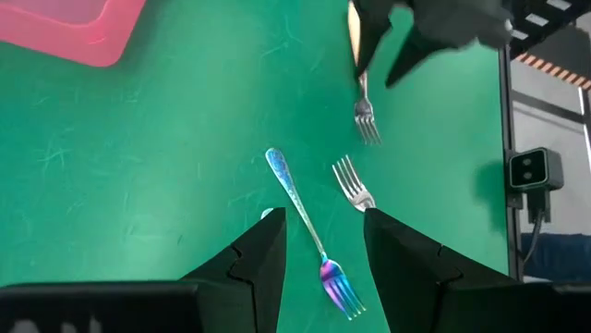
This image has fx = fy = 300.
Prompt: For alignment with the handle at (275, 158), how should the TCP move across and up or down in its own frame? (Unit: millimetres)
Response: Left by 35 millimetres, down by 40 millimetres.

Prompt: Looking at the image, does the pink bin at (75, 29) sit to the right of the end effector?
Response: No.

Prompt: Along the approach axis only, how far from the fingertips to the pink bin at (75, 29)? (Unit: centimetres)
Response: 16.1 centimetres.

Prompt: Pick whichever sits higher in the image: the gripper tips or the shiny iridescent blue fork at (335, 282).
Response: The gripper tips.

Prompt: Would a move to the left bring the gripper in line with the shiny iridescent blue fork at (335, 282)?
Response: No.

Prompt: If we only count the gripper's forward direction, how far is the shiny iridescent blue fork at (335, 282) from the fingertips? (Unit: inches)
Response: 5.3 inches.

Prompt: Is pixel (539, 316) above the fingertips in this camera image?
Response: No.

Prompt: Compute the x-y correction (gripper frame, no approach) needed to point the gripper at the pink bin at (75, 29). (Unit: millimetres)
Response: Left by 188 millimetres, up by 80 millimetres.

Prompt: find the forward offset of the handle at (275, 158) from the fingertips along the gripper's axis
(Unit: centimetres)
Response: 19.9 centimetres.

